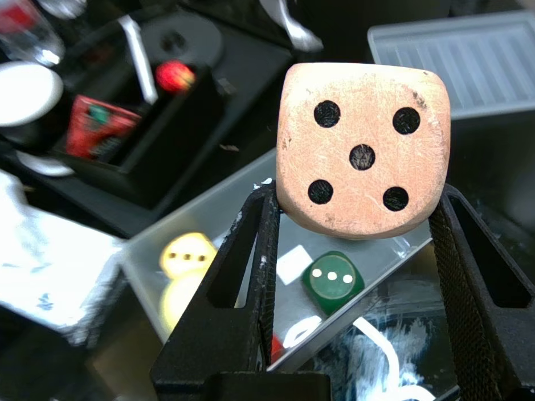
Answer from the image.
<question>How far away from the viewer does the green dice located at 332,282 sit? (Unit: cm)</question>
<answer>Close to 34.7 cm.</answer>
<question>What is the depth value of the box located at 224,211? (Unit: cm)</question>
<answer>Its depth is about 39.6 cm.</answer>
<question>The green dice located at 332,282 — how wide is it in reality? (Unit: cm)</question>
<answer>It measures about 5.0 cm.</answer>
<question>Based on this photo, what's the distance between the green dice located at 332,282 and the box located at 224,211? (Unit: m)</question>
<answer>About 0.140 m apart.</answer>
